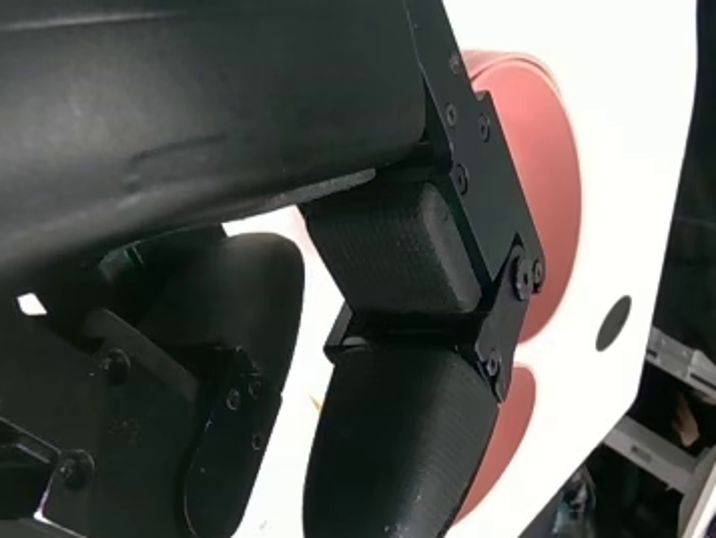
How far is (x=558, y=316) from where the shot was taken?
2.012 feet

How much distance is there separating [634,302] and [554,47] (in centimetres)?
35.3

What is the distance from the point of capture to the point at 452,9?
0.371 metres

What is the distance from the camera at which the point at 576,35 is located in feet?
1.513

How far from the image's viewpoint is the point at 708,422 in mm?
1343

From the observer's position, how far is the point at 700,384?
1166 mm

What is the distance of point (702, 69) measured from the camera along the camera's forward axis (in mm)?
910

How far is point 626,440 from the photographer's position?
1.471 m

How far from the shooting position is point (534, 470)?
0.733m

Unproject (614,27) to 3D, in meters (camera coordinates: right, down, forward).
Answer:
(0.158, -0.148, 0.490)

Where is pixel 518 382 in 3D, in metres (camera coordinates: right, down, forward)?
(0.098, 0.069, 0.474)

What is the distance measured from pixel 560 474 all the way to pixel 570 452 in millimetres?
28

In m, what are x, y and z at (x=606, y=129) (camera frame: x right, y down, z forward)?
(0.170, -0.095, 0.539)

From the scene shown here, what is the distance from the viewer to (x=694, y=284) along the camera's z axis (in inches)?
42.40

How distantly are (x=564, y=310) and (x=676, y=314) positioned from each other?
599 millimetres
